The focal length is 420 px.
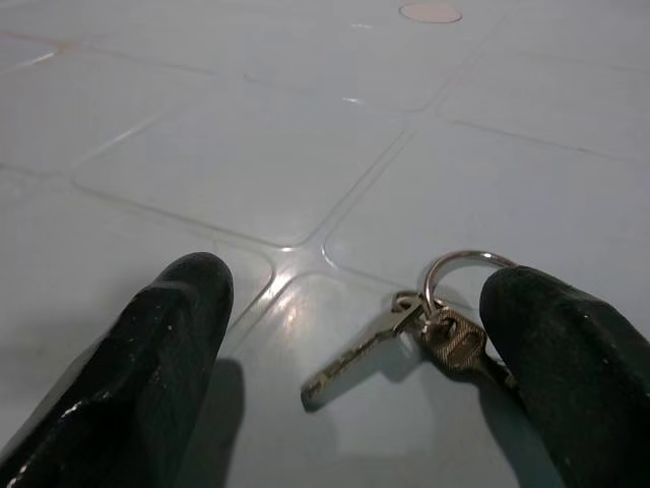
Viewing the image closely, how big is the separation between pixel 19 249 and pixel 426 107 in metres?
0.191

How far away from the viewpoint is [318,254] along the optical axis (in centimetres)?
14.2

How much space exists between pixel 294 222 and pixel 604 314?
0.105m

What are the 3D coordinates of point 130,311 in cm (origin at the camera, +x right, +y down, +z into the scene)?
(-3.4, 1.2, 6.9)

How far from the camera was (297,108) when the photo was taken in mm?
214

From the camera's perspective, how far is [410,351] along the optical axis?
4.55 inches

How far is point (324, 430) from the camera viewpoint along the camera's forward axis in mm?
100

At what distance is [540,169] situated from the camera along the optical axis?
181mm

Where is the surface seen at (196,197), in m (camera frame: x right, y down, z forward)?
(-0.052, -0.016, 0.161)

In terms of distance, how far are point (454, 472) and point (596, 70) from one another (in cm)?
26.8

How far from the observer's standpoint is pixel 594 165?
0.184 metres

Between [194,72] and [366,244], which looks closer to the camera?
[366,244]

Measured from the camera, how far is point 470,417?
0.103 m

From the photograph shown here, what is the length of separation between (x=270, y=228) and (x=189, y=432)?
0.280 feet

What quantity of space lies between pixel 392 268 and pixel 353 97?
12.2cm

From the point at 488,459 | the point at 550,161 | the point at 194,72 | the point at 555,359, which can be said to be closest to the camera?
the point at 555,359

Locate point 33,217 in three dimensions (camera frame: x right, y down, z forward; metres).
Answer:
(-0.111, -0.008, 0.151)

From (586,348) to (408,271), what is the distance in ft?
0.241

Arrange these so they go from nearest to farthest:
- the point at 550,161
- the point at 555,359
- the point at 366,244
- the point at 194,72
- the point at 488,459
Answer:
the point at 555,359
the point at 488,459
the point at 366,244
the point at 550,161
the point at 194,72

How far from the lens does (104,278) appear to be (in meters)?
0.131

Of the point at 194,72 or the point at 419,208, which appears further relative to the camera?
the point at 194,72

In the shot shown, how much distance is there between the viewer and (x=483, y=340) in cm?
11.2

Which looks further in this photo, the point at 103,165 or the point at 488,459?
the point at 103,165
